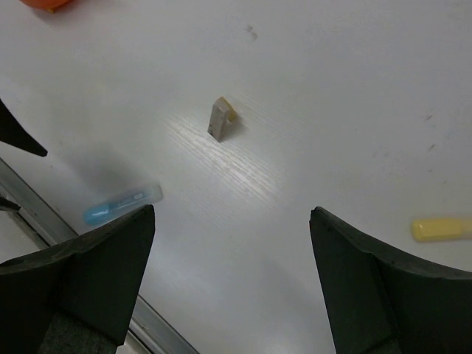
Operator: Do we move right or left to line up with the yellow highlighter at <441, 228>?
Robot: right
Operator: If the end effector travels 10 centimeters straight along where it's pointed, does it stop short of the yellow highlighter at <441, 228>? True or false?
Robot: false
